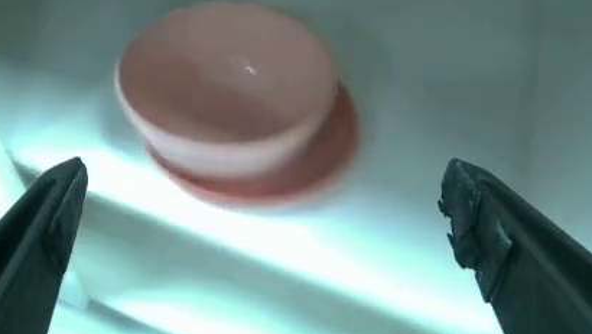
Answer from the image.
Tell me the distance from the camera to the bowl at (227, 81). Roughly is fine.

33 cm

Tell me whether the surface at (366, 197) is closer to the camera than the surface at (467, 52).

yes

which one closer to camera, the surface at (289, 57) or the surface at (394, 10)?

the surface at (289, 57)

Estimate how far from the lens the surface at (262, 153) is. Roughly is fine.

29 cm

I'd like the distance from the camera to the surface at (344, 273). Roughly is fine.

30 cm

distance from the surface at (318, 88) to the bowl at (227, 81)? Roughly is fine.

7 cm

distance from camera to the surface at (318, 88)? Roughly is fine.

30 cm

